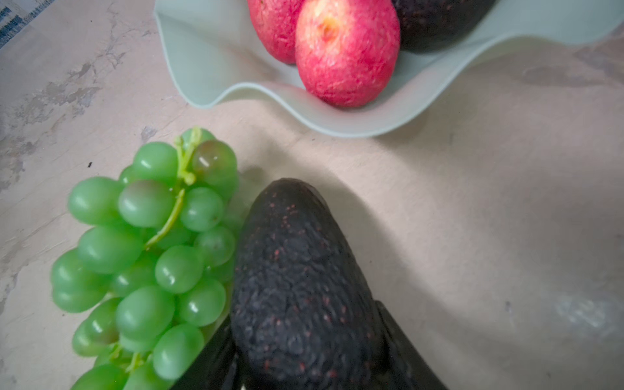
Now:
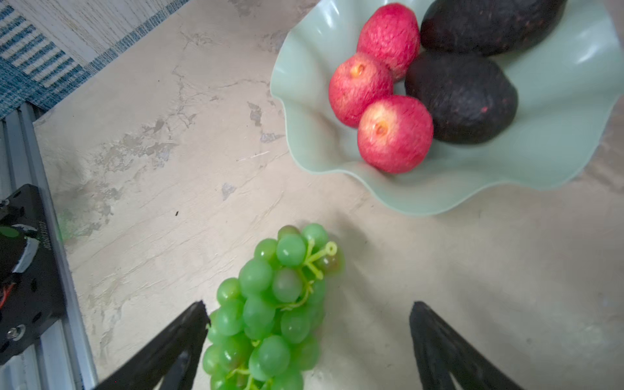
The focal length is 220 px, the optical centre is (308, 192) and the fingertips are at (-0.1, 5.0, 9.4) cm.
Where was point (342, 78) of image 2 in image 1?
out of view
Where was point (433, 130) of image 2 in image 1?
[399, 25]
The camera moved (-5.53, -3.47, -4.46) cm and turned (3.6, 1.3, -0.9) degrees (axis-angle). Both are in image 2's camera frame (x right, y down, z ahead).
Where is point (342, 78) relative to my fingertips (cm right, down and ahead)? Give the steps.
Match in image 1: out of view, so can't triangulate
Depth by eye ~ 18.1 cm
Right of the camera ~ 2.8 cm
Down from the camera ~ -8.8 cm
Offset = (right, down, depth) - fingertips = (2.8, -8.8, 18.1) - (-0.1, 5.0, 9.4) = (2.9, -13.8, 8.7) cm
Between the fingers? no
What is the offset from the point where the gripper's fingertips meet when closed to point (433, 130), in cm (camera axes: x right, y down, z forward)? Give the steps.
Match in image 1: (399, 25)
Lens distortion: small
Without the rotation = (399, 25) rotated by (-3.6, -1.3, 0.9) degrees = (392, 48)
Shift in y = 48 - 130 = -82 px
Pixels from centre = 48 - 192 = -144 px
Depth = (focal length * move down - pixels from centre * move ahead) / shift = (220 * (-3.47) - (-144) * (-4.46)) / (-82) = (-763.4 - 642.24) / (-82) = -1405.64 / (-82) = 17.1 cm
Right of the camera ~ 9.7 cm
Down from the camera ~ -4.5 cm
Offset = (right, down, depth) - fingertips = (9.7, -4.5, 17.1) - (-0.1, 5.0, 9.4) = (9.8, -9.5, 7.7) cm
Between the fingers? no
